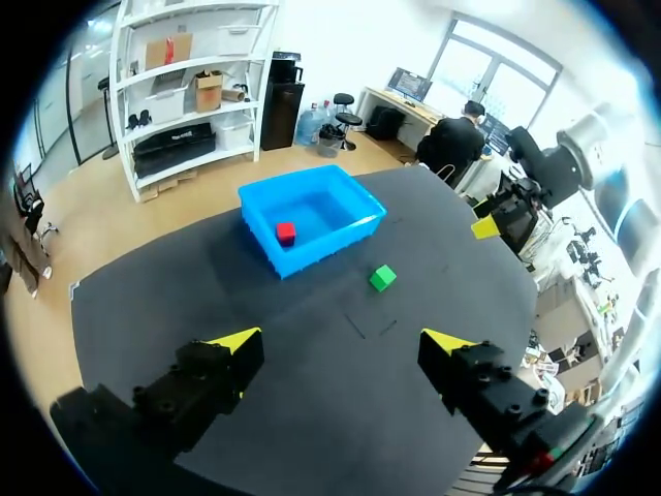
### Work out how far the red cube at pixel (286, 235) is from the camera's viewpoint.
0.350 meters

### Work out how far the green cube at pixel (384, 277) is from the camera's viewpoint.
0.359 meters

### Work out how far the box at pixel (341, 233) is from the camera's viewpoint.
0.336 meters

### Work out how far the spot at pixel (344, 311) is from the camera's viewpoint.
0.332 meters

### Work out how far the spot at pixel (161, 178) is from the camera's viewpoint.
1.129 meters

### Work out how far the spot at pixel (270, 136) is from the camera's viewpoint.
1.709 meters

